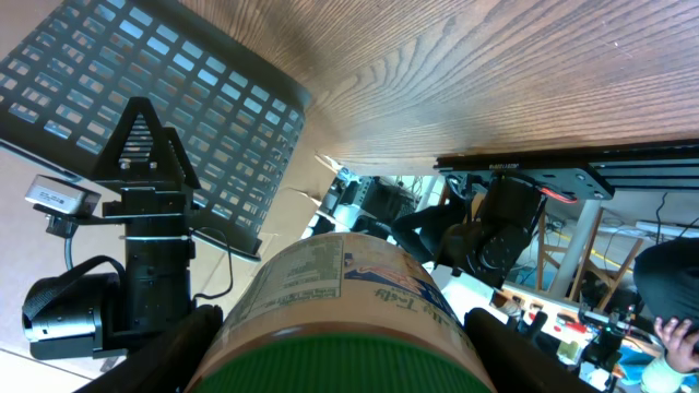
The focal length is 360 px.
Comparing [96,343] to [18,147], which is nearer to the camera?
[96,343]

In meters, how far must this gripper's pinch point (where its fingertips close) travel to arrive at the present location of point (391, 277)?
0.022

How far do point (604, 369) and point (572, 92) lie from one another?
119.2cm

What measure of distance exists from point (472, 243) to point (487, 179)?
0.110 meters

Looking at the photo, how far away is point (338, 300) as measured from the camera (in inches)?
2.80

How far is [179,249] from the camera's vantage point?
33.4 cm

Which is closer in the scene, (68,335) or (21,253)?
(68,335)

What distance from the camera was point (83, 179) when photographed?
1.424ft

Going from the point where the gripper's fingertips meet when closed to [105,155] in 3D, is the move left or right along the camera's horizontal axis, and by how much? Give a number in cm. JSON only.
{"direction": "left", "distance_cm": 19.7}

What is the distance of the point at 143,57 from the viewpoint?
1.546 ft

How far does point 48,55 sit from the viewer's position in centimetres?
42.7

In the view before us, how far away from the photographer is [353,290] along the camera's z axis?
0.245 feet

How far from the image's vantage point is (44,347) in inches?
11.71

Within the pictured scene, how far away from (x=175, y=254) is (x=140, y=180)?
8.0 centimetres

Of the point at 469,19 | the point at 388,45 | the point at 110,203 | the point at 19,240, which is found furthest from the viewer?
the point at 19,240

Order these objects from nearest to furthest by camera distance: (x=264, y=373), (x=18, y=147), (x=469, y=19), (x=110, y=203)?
(x=264, y=373) → (x=469, y=19) → (x=110, y=203) → (x=18, y=147)

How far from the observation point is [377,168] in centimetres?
78.4

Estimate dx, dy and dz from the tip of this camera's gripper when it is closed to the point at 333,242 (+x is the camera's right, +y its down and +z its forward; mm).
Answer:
(-3, -22, 3)

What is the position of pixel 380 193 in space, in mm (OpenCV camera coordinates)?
(371, -14, 3854)

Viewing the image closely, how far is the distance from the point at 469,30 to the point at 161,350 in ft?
1.027

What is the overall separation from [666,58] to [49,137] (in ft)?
1.972

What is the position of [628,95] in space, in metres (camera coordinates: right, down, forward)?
(0.221, -0.078, 0.274)

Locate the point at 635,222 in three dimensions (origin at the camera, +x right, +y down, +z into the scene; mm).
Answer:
(1597, 150, 1940)

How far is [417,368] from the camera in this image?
61 millimetres

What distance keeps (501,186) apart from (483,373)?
16.67 inches

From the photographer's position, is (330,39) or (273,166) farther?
(273,166)

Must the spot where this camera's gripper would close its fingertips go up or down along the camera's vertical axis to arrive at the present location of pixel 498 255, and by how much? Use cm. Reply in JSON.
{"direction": "down", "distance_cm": 3.9}
